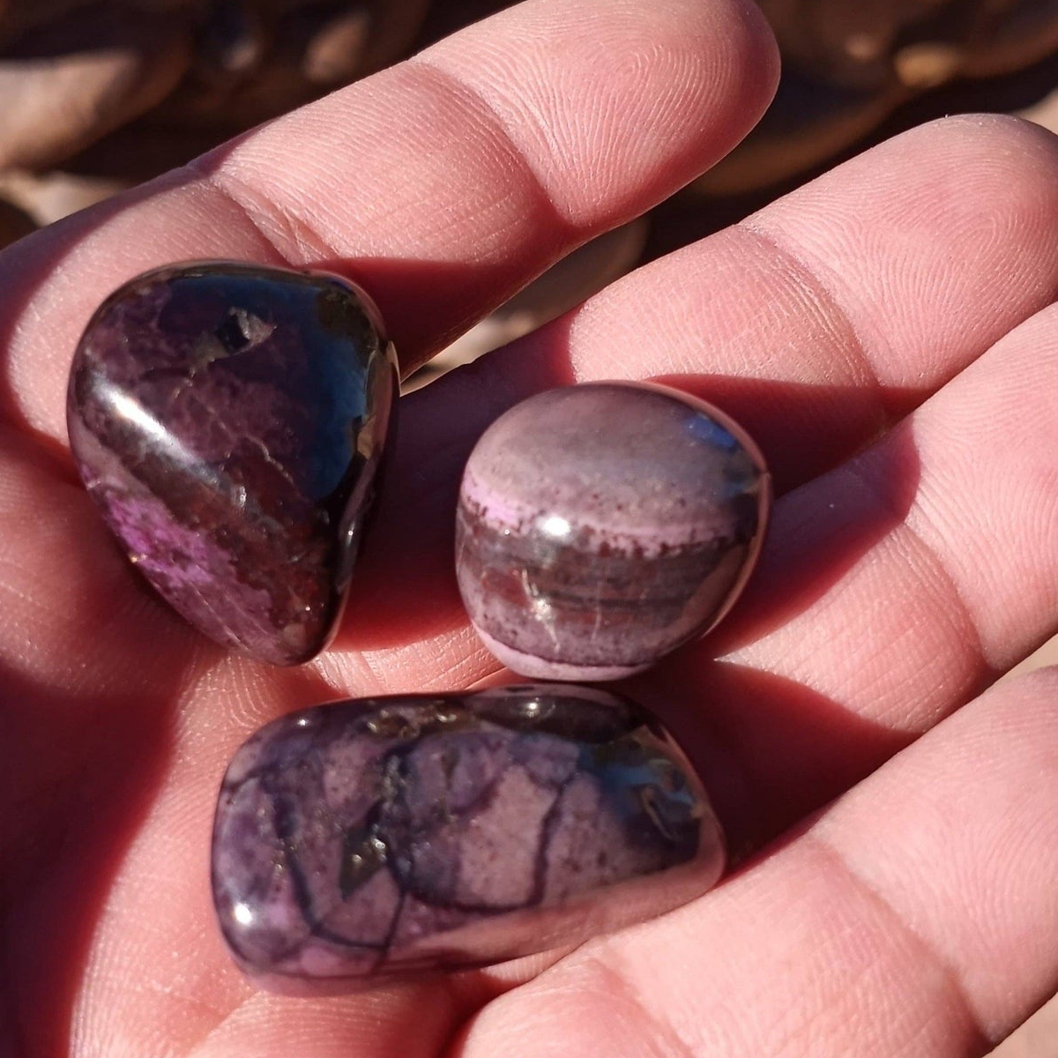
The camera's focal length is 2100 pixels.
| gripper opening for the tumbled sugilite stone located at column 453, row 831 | 1.8 cm |
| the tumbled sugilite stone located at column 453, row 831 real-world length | 3.3 cm |
